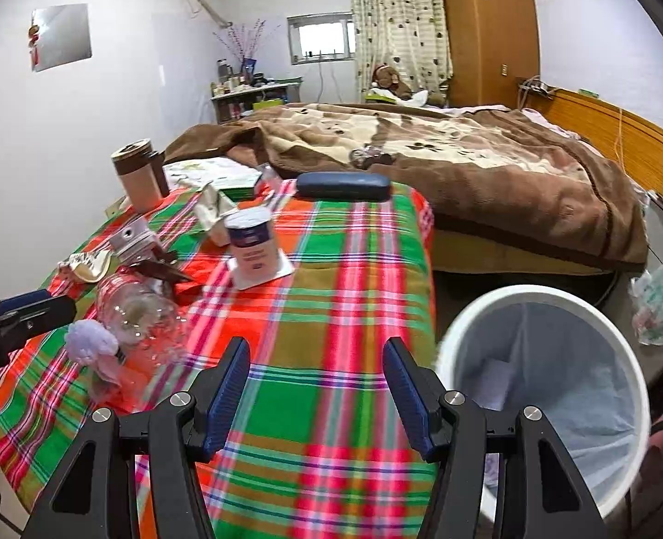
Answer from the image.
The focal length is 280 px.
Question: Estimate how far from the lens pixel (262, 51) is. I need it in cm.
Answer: approx. 204.5 centimetres

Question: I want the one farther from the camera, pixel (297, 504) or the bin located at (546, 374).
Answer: the bin located at (546, 374)

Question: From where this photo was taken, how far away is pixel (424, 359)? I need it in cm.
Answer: approx. 19.3 centimetres

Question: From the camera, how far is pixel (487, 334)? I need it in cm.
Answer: approx. 24.9 centimetres

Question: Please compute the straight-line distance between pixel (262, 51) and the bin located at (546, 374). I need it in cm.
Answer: approx. 297.4 centimetres

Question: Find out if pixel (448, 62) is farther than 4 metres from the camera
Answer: no

